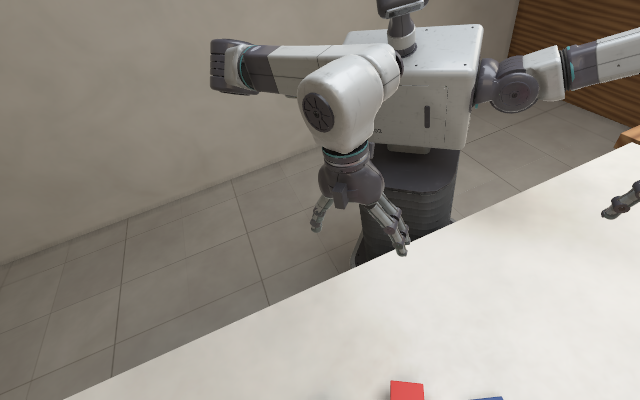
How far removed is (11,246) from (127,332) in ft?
4.18

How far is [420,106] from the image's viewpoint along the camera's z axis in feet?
2.66

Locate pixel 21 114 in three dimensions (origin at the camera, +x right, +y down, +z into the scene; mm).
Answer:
(-1663, -476, 1788)

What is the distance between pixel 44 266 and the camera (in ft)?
7.12

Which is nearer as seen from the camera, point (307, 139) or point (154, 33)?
point (154, 33)

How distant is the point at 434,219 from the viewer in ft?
3.38

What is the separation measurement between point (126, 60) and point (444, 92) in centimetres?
183.5

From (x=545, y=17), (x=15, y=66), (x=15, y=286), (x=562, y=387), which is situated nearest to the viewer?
(x=562, y=387)

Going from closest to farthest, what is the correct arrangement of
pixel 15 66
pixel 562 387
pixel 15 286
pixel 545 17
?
pixel 562 387, pixel 15 66, pixel 15 286, pixel 545 17

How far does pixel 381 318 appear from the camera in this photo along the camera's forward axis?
2.499 feet

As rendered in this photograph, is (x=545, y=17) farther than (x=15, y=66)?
Yes

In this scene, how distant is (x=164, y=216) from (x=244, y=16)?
1.46 meters

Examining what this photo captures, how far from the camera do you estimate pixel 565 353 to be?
2.112 ft

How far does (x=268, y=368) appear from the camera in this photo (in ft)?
2.37

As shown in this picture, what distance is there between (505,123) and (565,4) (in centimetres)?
86.9

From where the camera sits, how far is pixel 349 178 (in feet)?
1.34

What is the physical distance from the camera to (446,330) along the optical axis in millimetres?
716

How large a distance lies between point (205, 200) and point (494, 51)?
2.70 metres

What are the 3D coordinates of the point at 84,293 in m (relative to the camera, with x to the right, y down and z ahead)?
(-1.420, 0.564, 1.934)

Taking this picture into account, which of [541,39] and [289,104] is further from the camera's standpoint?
[541,39]

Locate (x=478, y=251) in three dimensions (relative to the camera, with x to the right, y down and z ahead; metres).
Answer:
(0.419, 0.136, 0.848)

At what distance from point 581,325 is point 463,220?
0.35 metres

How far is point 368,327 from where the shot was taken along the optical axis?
75.1cm
